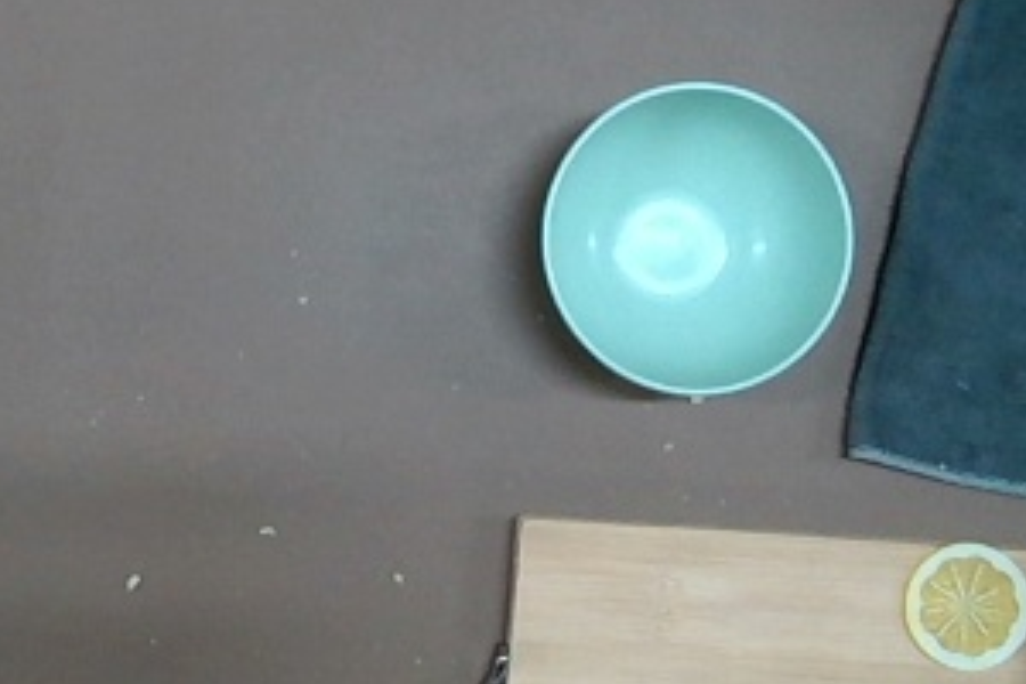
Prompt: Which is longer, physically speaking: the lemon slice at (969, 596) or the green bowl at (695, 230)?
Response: the green bowl

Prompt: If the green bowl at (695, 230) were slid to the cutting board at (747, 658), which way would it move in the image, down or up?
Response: down

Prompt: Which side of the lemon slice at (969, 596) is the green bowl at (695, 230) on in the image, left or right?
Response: left

